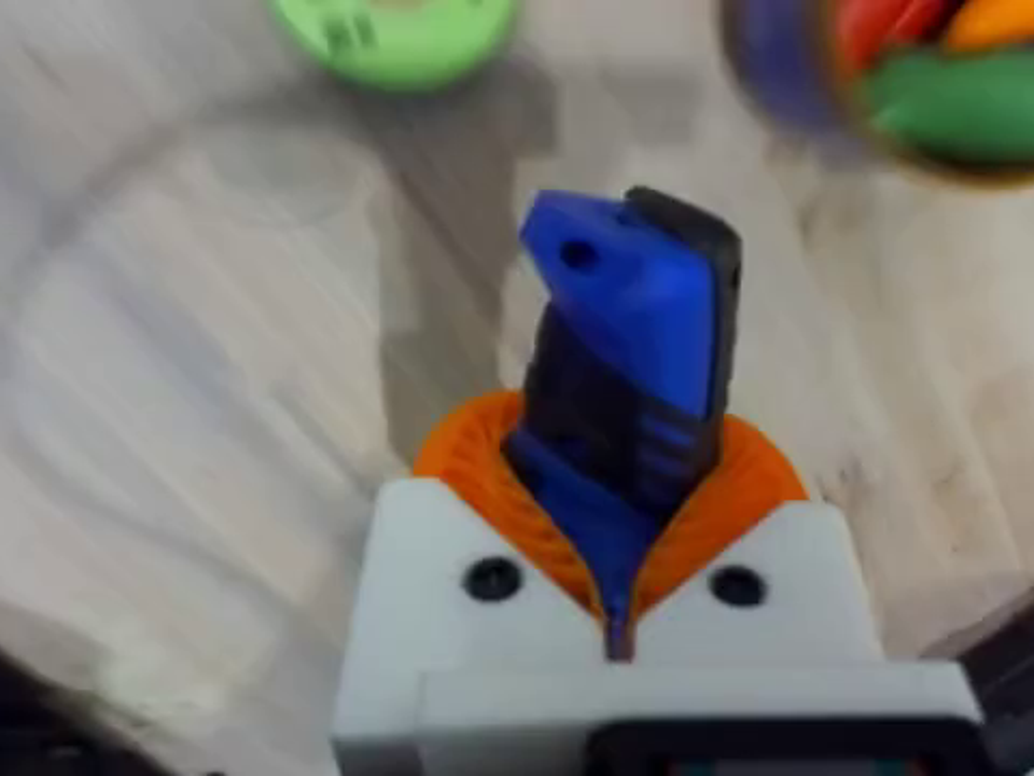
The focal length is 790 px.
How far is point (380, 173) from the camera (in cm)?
30.2
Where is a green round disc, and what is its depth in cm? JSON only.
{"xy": [397, 44], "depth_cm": 27.0}
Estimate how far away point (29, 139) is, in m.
0.27
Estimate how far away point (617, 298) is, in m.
0.17
